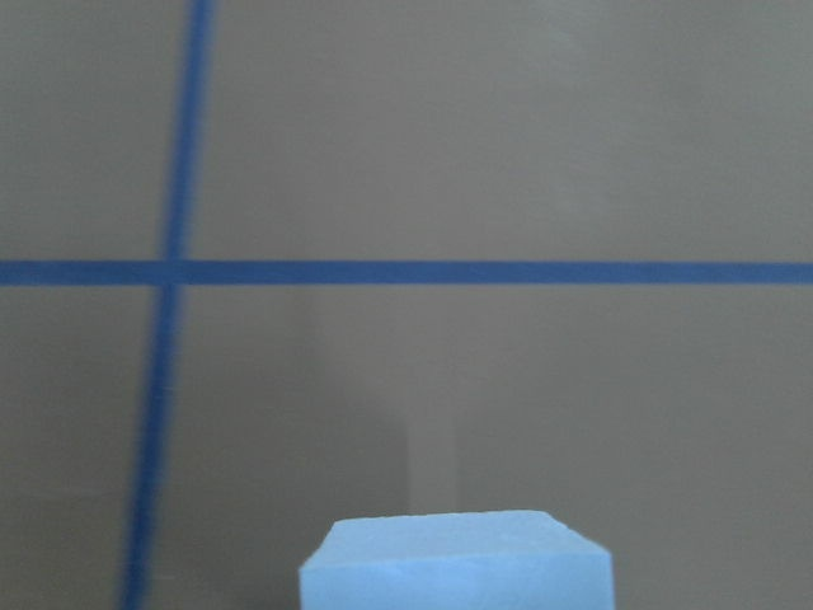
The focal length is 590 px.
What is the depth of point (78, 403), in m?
0.218
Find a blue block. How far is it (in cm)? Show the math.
Pixel: (510, 559)
Endpoints: (309, 560), (610, 560)
Apparent size = 610 - 309 = 301 px
Real size ≈ 6.3 cm
Depth = focal length * real size / apparent size = 590 * 6.3 / 301 = 12.3 cm
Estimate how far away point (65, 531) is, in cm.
20.9
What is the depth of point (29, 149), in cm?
23.6
